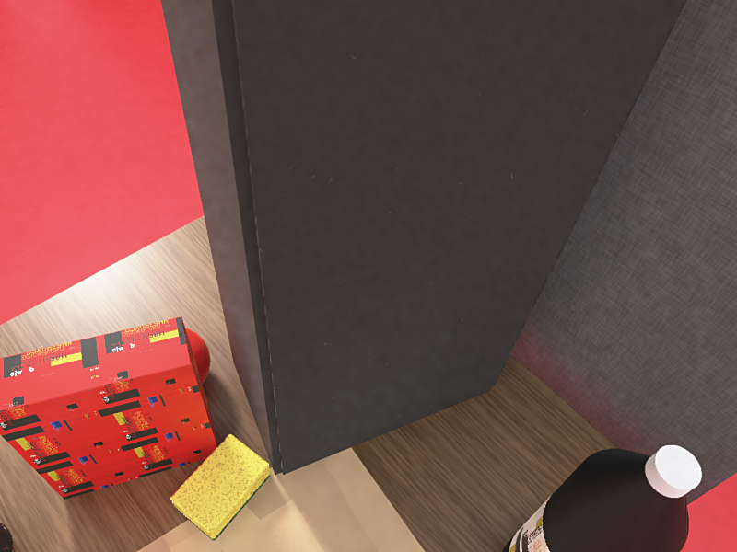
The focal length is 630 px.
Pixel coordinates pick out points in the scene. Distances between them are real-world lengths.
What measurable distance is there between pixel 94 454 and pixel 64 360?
5.07 inches

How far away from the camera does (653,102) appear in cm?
54.1

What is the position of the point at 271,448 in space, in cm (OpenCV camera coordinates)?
(-9.9, 17.6, 64.1)

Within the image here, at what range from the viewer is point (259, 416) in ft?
2.167

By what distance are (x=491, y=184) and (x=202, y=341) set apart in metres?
0.429

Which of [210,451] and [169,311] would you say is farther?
[169,311]

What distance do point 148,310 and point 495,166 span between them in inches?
21.91

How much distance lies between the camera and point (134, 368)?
0.537 metres

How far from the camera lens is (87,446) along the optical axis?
0.596 meters

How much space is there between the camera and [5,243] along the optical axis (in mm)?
1789

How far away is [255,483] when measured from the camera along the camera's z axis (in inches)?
26.31

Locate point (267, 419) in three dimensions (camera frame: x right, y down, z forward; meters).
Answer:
(-0.094, 0.133, 0.583)

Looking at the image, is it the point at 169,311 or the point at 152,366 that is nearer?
the point at 152,366

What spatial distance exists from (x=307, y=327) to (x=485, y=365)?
29.7 centimetres

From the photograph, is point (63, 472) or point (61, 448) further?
point (63, 472)

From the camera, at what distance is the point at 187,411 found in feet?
1.992

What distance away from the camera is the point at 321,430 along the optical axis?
64.9cm
